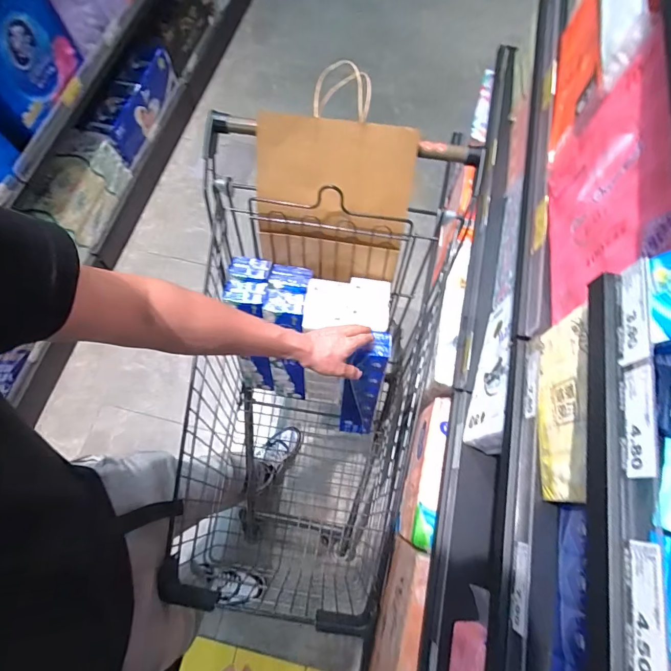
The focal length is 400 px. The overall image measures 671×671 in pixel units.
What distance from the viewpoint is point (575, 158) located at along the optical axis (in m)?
0.609

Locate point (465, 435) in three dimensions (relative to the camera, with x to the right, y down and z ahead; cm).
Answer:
(27.5, 21.3, 83.9)

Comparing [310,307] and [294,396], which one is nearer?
[310,307]

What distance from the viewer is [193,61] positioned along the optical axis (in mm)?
1885

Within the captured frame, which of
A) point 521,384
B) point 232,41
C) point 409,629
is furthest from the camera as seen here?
point 232,41

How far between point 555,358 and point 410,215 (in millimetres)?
332

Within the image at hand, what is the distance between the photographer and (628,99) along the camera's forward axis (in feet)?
1.616

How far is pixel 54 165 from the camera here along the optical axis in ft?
4.465

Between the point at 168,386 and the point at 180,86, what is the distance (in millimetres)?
1358

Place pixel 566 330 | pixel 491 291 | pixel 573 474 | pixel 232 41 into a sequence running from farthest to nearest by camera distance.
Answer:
1. pixel 232 41
2. pixel 491 291
3. pixel 566 330
4. pixel 573 474

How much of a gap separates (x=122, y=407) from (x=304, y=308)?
973 mm

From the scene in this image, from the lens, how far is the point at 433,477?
3.111ft

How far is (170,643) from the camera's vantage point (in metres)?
0.549

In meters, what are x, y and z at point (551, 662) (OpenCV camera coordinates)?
(0.239, 0.361, 0.438)

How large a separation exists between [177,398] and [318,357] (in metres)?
0.993

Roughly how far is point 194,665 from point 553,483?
3.691 feet

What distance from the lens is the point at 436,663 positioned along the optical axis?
694 mm

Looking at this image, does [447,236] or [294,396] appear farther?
[294,396]

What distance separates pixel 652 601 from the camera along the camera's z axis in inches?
11.01

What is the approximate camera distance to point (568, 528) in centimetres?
48.0

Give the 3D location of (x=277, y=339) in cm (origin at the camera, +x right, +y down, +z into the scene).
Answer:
(-7.5, 0.5, 51.6)

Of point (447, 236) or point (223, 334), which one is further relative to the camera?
point (447, 236)

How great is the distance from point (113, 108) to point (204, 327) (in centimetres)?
147.2
